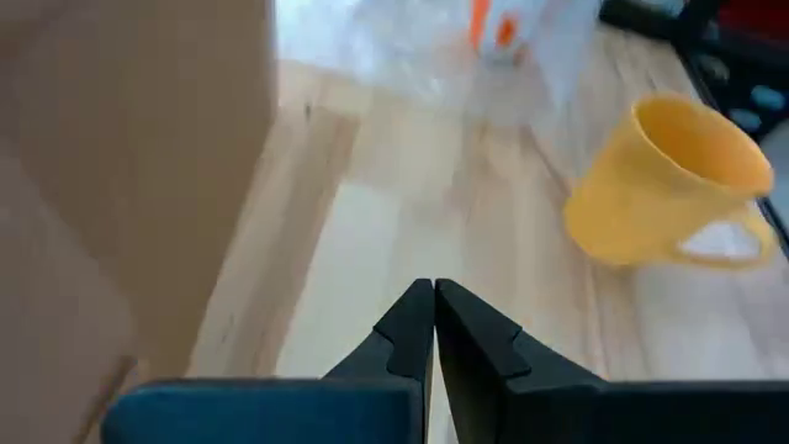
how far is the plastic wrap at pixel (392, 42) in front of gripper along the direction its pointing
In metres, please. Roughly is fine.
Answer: roughly 0.32 m
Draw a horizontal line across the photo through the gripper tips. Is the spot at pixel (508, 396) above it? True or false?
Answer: false
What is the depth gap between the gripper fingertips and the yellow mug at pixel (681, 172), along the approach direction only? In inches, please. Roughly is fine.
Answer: roughly 5 in
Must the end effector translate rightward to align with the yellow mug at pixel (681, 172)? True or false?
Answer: true
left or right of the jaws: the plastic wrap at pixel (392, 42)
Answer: left
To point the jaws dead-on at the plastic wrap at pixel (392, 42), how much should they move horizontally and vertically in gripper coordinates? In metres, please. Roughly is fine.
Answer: 0.02 m left, 0.09 m up
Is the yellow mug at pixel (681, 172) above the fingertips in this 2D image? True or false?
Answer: true
